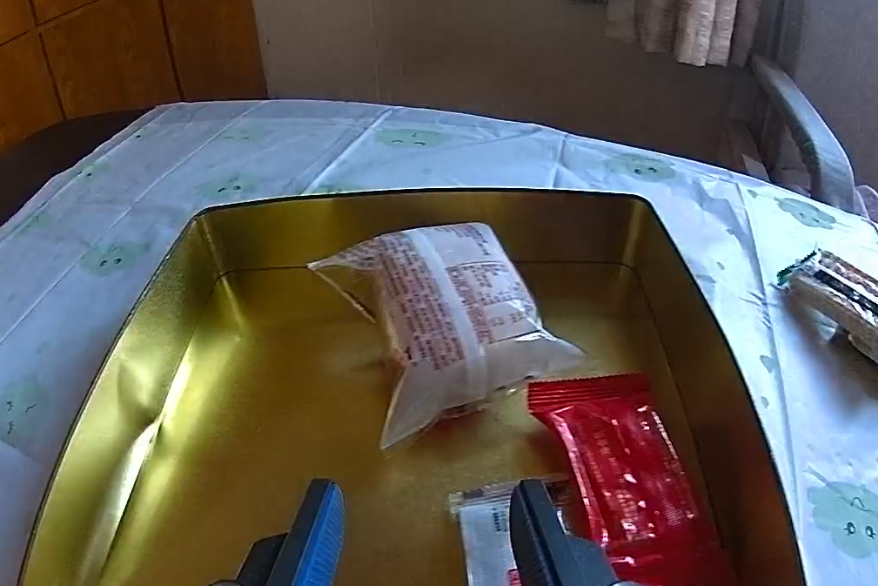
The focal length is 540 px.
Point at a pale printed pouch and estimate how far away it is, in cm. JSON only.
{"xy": [446, 317], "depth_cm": 22.1}
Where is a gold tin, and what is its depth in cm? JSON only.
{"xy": [159, 352], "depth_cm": 26.3}
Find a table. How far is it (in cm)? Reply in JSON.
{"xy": [281, 151], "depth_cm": 46.7}
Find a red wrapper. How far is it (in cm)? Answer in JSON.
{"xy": [629, 491], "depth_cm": 19.8}
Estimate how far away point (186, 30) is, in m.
1.199
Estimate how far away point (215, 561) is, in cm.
20.6
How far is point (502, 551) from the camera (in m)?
0.192
